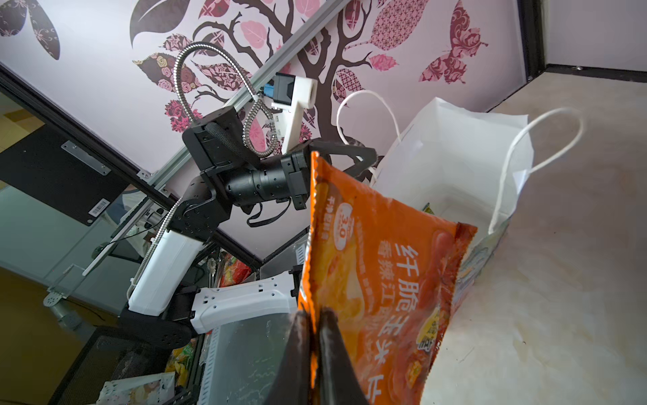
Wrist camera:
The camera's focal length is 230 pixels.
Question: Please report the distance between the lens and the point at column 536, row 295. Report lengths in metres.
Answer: The point at column 536, row 295 sits about 0.344 metres away.

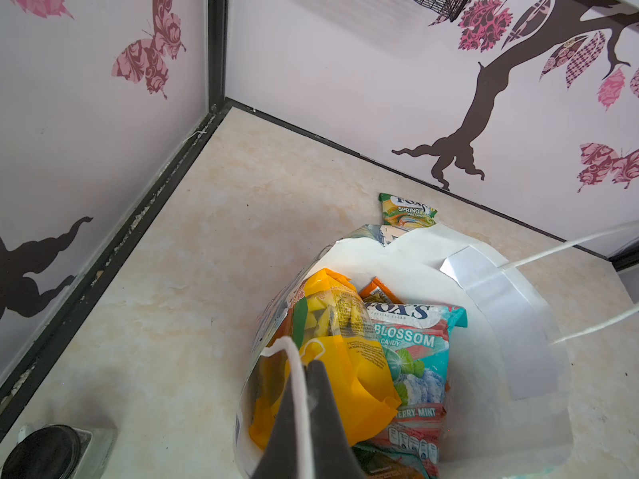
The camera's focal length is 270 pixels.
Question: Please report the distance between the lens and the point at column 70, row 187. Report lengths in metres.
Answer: The point at column 70, row 187 sits about 0.324 metres away.

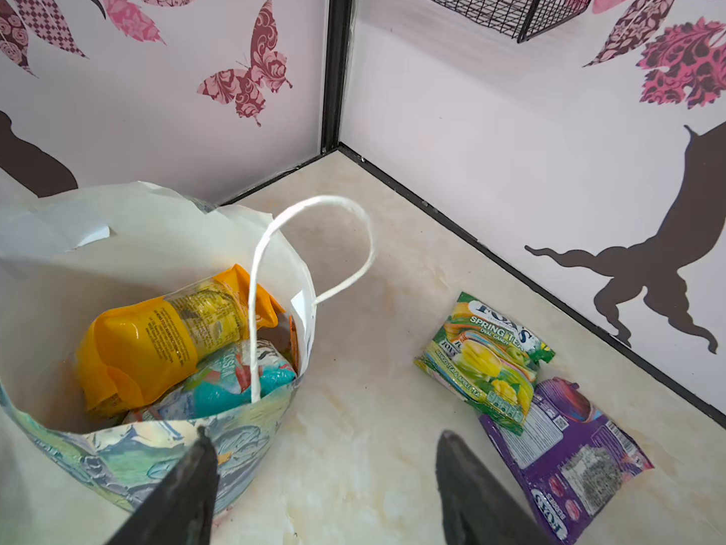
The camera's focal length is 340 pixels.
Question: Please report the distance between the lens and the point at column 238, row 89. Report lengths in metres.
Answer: The point at column 238, row 89 sits about 0.543 metres away.

